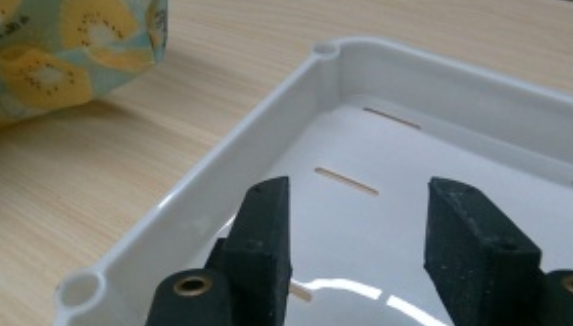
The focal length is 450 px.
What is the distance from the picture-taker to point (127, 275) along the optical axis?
0.531 feet

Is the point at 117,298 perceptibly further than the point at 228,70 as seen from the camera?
No

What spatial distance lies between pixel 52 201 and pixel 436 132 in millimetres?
200

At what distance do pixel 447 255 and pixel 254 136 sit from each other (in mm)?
132

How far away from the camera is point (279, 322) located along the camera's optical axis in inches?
3.00

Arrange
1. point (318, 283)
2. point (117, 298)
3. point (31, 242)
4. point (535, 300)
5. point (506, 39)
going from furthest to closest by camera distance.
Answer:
point (506, 39), point (31, 242), point (318, 283), point (117, 298), point (535, 300)

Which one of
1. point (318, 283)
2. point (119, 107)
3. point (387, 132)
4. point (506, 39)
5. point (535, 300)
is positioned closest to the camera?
point (535, 300)

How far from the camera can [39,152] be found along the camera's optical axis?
0.824 ft

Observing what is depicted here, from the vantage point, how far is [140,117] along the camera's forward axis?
0.268 metres

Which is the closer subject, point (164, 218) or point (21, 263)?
point (164, 218)

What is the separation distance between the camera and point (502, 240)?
0.231 feet

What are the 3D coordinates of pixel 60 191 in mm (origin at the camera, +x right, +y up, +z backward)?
(-112, -15, -230)

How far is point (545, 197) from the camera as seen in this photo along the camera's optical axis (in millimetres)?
206

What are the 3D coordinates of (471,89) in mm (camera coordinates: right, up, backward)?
(94, 37, -221)

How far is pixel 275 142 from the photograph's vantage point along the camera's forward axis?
0.223 metres

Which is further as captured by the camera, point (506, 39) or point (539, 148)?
point (506, 39)

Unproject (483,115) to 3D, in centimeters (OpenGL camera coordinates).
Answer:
(10.3, 2.5, -22.6)

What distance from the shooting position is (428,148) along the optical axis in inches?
9.15

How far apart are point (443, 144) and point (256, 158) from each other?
101 mm

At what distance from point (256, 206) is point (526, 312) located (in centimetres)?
5.2

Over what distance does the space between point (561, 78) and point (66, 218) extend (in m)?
0.296

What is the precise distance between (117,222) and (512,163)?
0.649 ft

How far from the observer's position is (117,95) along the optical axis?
0.284 meters
